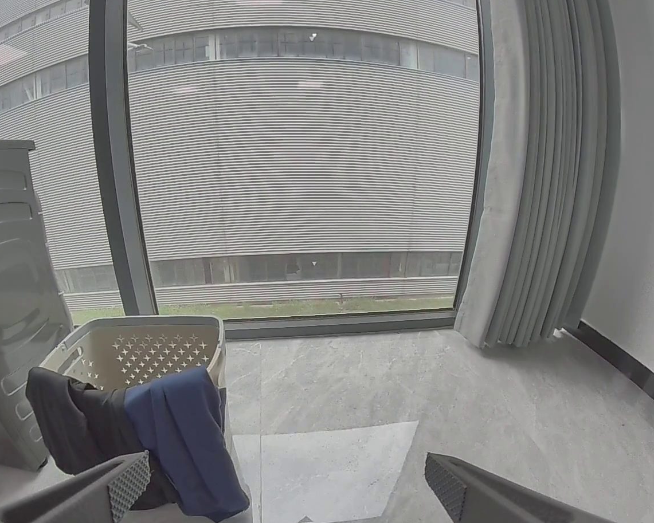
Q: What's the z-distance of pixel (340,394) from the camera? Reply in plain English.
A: In this image, the depth of pixel (340,394) is roughly 89.6 cm.
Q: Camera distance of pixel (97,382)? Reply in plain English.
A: Along the camera's viewing axis, pixel (97,382) is 56.6 cm out.
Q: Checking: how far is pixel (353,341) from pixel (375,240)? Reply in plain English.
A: The Euclidean distance from pixel (353,341) to pixel (375,240) measures 43.2 cm.
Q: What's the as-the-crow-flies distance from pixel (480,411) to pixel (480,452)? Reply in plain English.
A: The Euclidean distance from pixel (480,411) to pixel (480,452) measures 18.0 cm.
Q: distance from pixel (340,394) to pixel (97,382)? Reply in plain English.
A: A string stretched from pixel (340,394) to pixel (97,382) would measure 71.2 cm.
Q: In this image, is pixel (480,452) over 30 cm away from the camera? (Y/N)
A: Y.
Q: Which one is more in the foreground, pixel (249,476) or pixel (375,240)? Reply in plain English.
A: Of pixel (249,476) and pixel (375,240), the shallower in depth is pixel (249,476).
